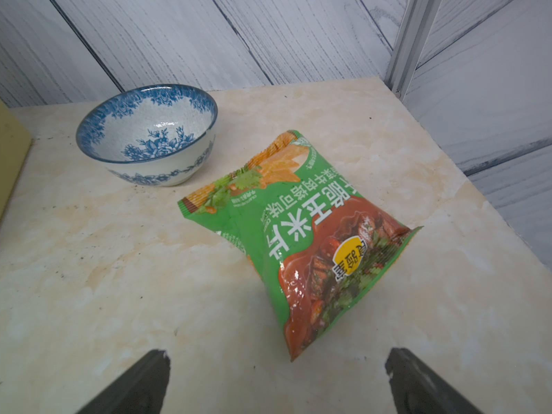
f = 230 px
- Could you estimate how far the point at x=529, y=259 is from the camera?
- It's 0.180 metres away.
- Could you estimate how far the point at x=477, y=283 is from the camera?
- It's 0.168 metres away.
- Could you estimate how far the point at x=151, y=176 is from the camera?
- It's 0.198 metres away.
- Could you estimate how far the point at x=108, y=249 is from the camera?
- It's 0.192 metres away.
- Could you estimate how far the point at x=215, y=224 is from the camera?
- It's 0.168 metres away.
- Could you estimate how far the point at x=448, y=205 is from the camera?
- It's 0.215 metres away.
